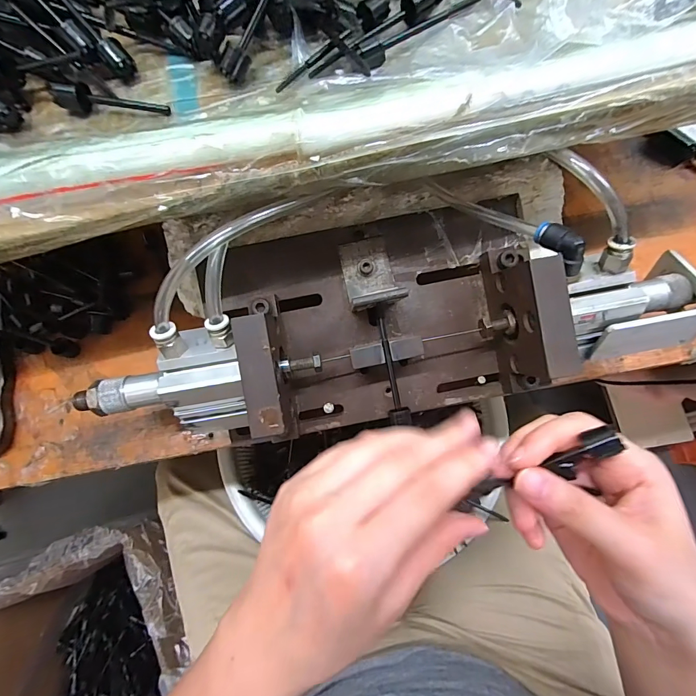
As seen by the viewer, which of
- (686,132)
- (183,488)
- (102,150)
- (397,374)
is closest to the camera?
(102,150)

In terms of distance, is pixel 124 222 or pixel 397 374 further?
pixel 397 374

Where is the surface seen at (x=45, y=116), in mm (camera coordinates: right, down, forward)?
(-176, -135, 223)

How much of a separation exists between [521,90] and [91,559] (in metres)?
0.715

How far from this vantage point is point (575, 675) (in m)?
0.345

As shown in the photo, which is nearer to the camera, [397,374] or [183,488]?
[397,374]

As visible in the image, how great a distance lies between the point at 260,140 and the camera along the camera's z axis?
0.192 m

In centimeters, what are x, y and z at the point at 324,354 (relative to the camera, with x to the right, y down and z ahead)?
(-1.7, 0.5, 28.8)

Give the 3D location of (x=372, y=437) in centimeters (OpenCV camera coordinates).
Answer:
(1.2, 4.5, 19.1)

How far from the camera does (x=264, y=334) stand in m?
0.218

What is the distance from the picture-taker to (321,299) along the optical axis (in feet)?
0.946

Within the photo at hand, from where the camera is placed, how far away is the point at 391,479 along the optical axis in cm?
16.7

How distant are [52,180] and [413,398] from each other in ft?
0.831

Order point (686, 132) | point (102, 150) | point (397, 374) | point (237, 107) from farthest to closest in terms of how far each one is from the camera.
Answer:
point (686, 132)
point (397, 374)
point (237, 107)
point (102, 150)

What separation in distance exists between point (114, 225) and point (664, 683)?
38.8cm

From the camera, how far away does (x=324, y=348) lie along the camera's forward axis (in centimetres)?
28.8

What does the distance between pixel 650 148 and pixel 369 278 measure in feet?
1.037

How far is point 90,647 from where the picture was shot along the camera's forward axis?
0.678 m

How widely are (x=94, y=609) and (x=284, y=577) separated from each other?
81.8cm

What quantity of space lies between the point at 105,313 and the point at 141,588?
40.3 cm

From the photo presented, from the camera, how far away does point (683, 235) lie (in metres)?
0.344

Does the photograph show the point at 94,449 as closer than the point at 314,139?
No

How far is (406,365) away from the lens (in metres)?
0.292
